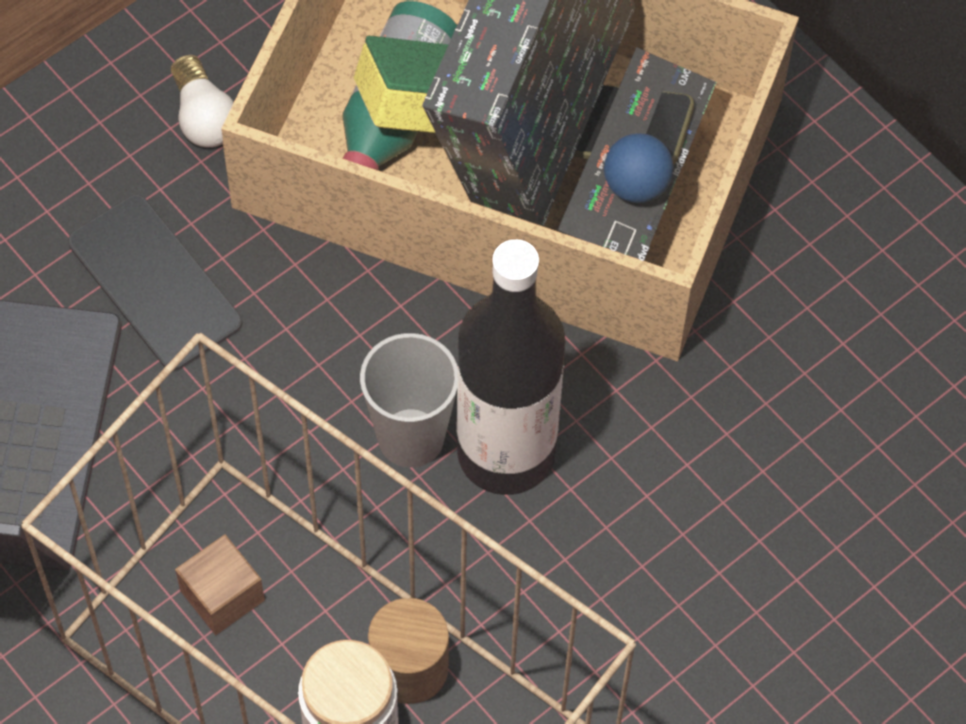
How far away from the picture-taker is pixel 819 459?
6.748 ft

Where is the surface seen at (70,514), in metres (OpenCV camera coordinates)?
(-0.311, 0.115, 2.015)

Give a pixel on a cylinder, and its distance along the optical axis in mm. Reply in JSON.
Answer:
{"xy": [412, 647], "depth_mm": 1912}

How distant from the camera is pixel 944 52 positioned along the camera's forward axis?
2607 millimetres

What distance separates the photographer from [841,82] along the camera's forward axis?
221.4 centimetres

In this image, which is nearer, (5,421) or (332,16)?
(5,421)

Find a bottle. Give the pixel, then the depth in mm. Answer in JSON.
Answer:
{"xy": [509, 379], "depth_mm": 1870}

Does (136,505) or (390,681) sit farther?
(136,505)

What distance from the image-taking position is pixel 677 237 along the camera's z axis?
2141mm

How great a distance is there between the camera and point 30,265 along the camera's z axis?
212.5 centimetres

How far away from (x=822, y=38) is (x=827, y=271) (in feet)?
2.333

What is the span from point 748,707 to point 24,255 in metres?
0.676

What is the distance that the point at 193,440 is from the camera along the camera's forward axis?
6.749 feet

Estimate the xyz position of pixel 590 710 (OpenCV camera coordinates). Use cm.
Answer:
(7.1, 23.0, 176.2)

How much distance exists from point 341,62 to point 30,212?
28.5cm

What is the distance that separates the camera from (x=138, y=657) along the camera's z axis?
6.483 ft

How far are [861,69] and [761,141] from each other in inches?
24.99

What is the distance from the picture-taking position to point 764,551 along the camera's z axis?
6.631 feet

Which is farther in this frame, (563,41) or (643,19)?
(643,19)
